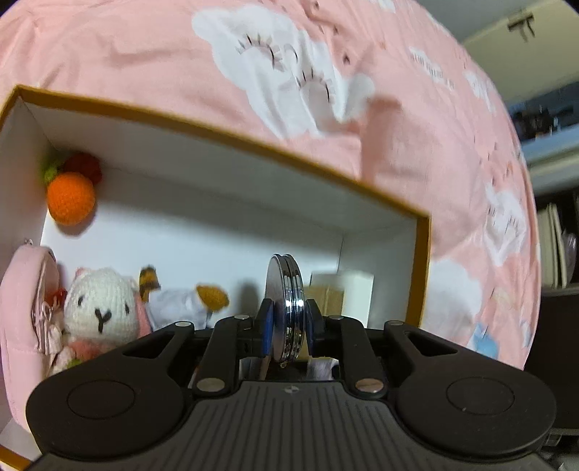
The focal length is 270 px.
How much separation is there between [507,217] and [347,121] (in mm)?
438

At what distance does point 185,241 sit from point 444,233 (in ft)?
0.858

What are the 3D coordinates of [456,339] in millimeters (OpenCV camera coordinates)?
(193, 113, 256)

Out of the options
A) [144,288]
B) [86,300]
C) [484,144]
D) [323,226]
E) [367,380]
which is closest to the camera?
[367,380]

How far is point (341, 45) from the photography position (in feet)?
0.990

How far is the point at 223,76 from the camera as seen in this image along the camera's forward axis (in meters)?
0.223

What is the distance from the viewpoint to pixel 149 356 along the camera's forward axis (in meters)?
0.074

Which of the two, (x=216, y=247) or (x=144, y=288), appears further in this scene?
(x=216, y=247)

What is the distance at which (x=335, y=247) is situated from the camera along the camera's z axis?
0.277 metres

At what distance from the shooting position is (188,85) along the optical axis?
0.206 metres

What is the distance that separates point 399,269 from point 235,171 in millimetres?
147

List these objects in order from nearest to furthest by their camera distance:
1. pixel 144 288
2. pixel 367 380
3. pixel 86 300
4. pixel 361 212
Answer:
1. pixel 367 380
2. pixel 86 300
3. pixel 144 288
4. pixel 361 212

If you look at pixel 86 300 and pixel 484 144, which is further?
pixel 484 144

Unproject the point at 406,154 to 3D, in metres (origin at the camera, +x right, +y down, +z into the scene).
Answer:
(0.125, -0.094, 0.262)

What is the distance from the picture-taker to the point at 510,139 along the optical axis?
67.5cm

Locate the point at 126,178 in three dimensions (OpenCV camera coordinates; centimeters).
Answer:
(-13.8, -5.3, 19.2)

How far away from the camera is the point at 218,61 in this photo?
21.8 cm

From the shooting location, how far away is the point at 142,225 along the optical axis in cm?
19.8

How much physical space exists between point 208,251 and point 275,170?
0.328 feet

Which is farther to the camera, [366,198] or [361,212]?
[361,212]

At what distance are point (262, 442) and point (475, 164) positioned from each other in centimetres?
40.6

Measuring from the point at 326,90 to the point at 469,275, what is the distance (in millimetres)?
276

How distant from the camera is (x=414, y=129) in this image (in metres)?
0.256
